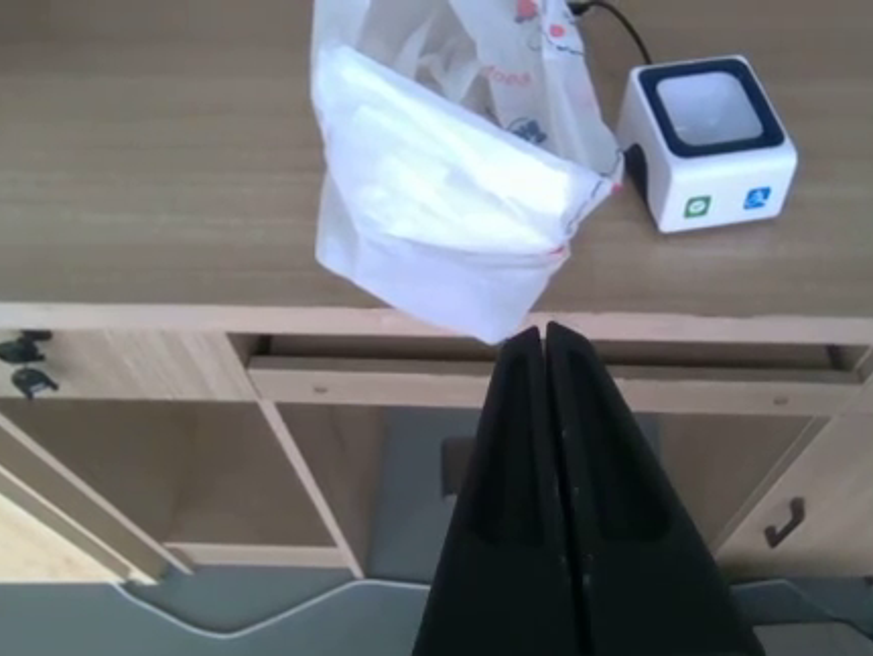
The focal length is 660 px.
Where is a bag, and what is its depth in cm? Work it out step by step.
Location: (469, 143)
Edge pixels: (327, 171), (620, 171)
Span in the image = 620 - 327 = 293 px
Physical span ≈ 17.0 cm
Distance = focal length · physical span / span in the image = 660 · 17.0 / 293 = 38.3 cm
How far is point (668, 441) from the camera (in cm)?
109.8
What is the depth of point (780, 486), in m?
0.713
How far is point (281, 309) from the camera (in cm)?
45.4
